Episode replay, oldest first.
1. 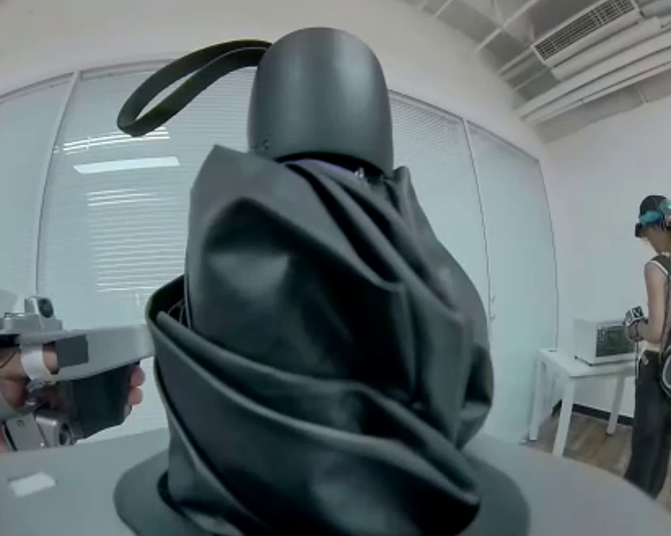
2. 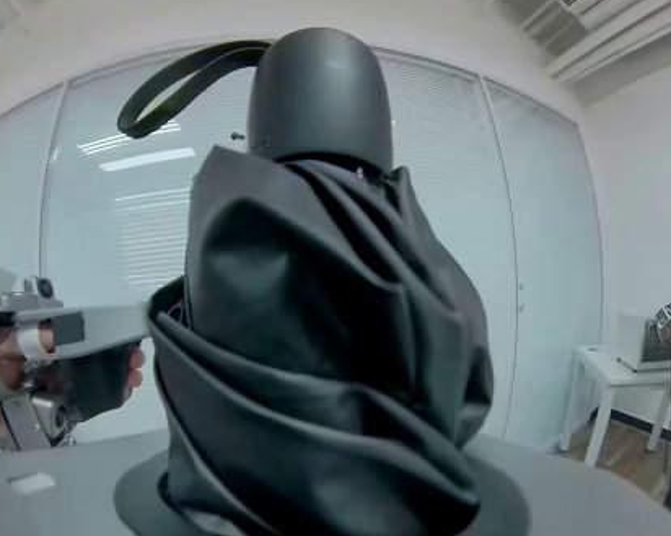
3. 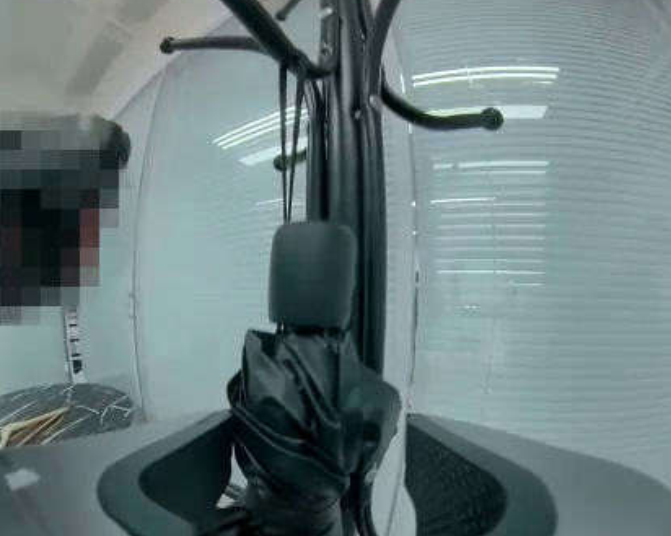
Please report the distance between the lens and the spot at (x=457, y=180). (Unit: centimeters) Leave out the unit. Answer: 49
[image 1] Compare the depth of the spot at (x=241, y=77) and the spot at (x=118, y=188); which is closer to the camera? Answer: spot at (x=118, y=188)
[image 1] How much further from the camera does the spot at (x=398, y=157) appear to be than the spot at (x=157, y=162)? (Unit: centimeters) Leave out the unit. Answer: 47
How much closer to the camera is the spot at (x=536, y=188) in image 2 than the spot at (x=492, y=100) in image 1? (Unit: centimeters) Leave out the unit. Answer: 54
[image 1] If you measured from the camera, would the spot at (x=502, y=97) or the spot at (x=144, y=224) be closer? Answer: spot at (x=144, y=224)
